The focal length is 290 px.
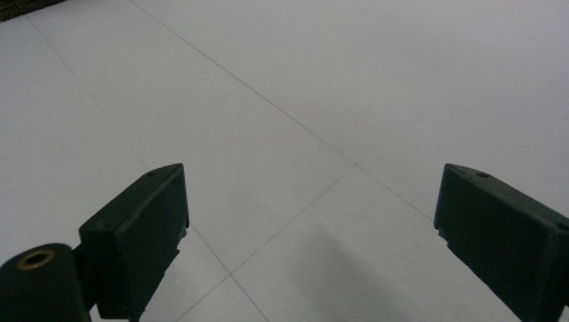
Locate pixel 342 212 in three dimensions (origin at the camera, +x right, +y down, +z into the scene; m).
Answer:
(0.032, 0.028, 0.158)

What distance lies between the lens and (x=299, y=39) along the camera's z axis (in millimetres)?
258

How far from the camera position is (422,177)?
0.17m

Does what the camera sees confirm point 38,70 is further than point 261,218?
Yes

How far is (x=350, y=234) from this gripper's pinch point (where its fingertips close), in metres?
0.05

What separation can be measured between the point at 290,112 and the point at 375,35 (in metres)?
0.12

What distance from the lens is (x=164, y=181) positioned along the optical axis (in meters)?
0.08

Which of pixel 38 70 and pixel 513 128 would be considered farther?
pixel 38 70

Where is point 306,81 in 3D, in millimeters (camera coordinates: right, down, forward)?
(18, -62, 224)

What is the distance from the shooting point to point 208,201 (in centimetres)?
16.5

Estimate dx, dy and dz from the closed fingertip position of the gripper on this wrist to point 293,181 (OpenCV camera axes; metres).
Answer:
(-0.003, 0.004, 0.058)

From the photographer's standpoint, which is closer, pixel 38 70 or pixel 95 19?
pixel 38 70

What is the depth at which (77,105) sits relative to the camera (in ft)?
0.71

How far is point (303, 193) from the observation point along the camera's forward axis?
165 millimetres

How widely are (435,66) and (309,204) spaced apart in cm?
16.0

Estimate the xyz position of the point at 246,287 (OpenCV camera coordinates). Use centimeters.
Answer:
(-1.7, 5.9, 13.6)

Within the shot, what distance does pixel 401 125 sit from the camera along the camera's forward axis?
0.634 feet

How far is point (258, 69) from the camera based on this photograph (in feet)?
0.77

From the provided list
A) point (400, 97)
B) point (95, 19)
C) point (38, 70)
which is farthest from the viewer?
point (95, 19)

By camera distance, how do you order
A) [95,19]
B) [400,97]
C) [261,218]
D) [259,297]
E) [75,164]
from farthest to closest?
[95,19] > [400,97] > [75,164] > [261,218] > [259,297]

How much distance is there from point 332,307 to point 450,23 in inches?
10.60

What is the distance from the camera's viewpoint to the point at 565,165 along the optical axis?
0.17 m

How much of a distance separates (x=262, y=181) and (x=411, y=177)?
0.09 meters

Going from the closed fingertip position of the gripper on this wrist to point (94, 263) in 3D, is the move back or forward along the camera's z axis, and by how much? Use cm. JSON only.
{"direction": "back", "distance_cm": 5.2}

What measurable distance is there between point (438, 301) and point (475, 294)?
1.8cm

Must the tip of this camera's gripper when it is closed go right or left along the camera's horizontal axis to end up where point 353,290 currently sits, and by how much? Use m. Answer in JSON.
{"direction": "right", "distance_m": 0.023}

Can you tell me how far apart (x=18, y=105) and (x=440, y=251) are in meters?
0.30
